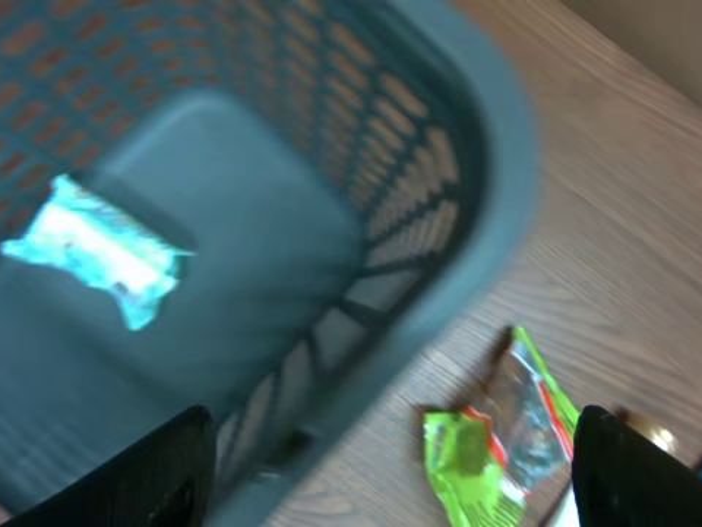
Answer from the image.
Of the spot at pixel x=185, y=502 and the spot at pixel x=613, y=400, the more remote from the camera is the spot at pixel x=613, y=400.
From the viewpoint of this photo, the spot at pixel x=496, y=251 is 0.17 m away.
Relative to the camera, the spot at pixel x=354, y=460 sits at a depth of 0.43 m.
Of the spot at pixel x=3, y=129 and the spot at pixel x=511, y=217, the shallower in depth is the spot at pixel x=511, y=217.
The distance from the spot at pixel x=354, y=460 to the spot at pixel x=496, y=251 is 0.33 m.
